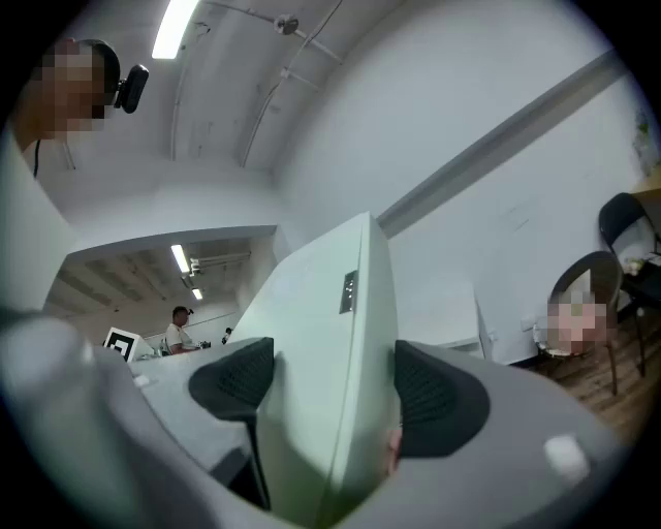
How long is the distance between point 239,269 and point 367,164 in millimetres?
5211

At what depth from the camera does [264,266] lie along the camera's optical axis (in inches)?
124.33

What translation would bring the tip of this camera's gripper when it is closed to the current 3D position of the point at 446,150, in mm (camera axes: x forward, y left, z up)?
(576, -700, 736)

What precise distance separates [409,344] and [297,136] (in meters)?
2.289

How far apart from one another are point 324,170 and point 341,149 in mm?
270

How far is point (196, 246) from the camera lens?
3036 millimetres

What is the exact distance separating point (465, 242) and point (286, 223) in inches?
72.56

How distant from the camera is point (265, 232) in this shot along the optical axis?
1.924 m

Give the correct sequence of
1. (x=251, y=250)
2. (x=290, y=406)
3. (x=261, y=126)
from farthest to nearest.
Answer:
(x=251, y=250) > (x=261, y=126) > (x=290, y=406)

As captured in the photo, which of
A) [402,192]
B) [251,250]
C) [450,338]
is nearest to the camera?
[450,338]

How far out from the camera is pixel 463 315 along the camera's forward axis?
660mm

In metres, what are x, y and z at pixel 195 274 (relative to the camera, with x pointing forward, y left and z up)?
(3.330, 3.556, -0.271)

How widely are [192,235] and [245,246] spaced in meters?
2.669

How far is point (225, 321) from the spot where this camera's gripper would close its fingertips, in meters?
7.320

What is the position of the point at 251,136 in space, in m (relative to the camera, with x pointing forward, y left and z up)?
(1.522, 1.011, 1.613)

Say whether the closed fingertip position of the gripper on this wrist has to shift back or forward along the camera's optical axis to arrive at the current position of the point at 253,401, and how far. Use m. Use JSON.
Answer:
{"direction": "back", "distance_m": 0.044}

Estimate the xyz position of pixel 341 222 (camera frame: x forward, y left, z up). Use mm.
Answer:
(1384, -91, 375)

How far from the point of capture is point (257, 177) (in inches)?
78.45

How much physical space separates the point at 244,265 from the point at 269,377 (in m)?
4.917

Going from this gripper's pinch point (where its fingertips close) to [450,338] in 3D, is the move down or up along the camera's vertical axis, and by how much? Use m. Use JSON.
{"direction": "down", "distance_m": 0.289}

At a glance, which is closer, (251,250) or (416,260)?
(416,260)

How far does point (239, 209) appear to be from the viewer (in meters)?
1.627

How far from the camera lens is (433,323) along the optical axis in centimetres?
86.4

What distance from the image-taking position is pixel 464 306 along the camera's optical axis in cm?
73.0

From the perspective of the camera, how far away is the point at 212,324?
5115mm

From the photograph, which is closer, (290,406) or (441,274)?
(290,406)

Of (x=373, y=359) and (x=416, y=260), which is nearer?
(x=373, y=359)
